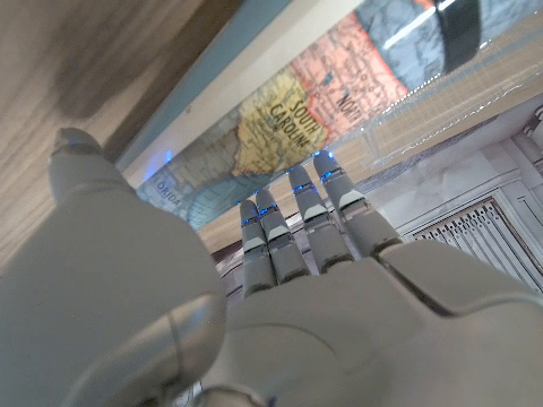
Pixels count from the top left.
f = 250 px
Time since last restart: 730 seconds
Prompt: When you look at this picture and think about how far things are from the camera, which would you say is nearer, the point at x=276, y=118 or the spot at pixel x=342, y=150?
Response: the point at x=276, y=118

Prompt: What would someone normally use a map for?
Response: A map is normally used to find places and work out how to get to them.

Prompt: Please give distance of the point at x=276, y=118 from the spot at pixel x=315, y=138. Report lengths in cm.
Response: 1.8 centimetres

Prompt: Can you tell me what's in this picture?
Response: A grey robotic hand with its fingers extended is reaching toward a colourful map with state names on it, next to a wood-grain surface.

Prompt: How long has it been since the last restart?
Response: 730 seconds

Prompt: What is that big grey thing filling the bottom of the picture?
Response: It's a robotic hand.

